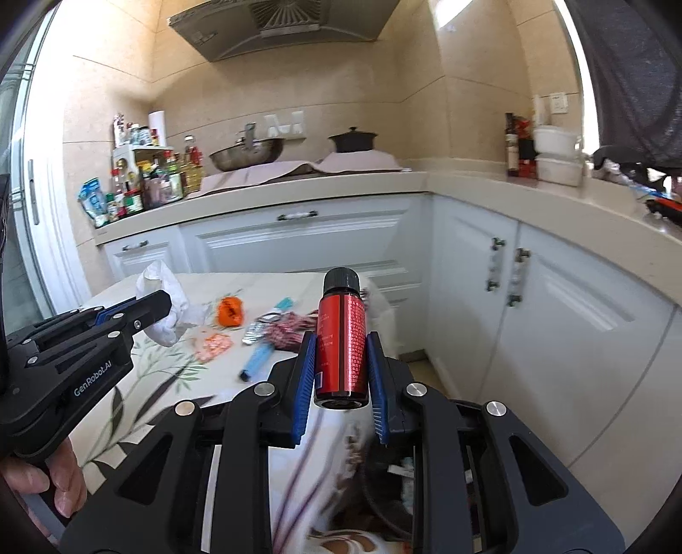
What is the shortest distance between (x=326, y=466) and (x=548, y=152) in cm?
96.7

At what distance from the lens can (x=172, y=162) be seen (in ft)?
3.120

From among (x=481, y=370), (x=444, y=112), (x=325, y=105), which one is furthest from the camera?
(x=325, y=105)

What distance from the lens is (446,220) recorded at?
705mm

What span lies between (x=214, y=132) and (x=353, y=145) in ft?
2.421

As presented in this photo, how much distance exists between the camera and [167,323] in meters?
0.142

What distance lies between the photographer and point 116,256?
2.297 feet

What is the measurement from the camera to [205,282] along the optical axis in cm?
54.1

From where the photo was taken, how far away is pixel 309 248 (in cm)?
79.5

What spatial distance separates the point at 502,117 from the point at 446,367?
3.121ft

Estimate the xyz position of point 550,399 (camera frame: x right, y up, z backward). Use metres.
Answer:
(0.376, -0.226, -0.321)

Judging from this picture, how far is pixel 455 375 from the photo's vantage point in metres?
0.742

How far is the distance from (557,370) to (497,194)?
1.127ft

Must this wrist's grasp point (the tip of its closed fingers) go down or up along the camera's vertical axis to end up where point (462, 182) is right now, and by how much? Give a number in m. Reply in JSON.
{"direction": "up", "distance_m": 0.253}

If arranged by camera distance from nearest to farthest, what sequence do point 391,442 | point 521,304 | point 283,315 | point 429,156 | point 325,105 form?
point 391,442 → point 283,315 → point 521,304 → point 429,156 → point 325,105

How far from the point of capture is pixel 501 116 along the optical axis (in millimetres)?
727

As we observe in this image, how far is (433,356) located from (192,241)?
0.943 meters

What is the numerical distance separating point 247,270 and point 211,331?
0.460 metres

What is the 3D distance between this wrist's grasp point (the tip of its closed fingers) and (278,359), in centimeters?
19.8

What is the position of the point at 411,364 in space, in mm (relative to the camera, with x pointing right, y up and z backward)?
(291, -374, -1030)

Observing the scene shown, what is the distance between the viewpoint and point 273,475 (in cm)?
16.1

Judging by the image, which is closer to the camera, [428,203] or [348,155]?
[428,203]

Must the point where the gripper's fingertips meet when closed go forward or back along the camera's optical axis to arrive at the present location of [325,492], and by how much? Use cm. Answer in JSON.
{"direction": "forward", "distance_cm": 2.6}

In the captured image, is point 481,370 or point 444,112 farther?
point 444,112

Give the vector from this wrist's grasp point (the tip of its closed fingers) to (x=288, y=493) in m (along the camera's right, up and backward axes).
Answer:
(-0.042, -0.130, -0.017)

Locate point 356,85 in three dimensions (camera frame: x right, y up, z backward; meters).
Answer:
(0.075, 0.945, -1.062)

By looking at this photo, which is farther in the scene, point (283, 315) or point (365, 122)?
point (365, 122)
